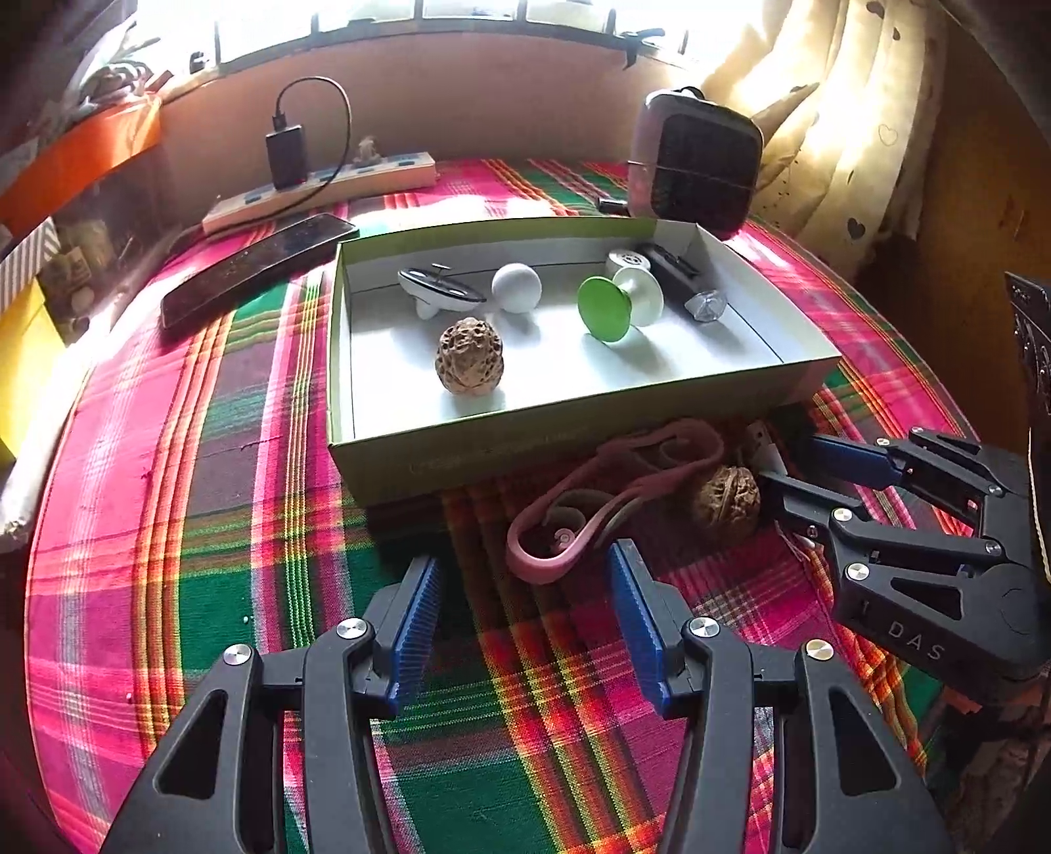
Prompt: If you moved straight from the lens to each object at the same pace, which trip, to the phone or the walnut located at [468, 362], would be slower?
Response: The phone

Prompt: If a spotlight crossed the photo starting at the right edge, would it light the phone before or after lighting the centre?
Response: After

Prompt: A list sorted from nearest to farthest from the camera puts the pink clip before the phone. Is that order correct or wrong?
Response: Correct

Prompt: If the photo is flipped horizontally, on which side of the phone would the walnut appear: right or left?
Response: Left

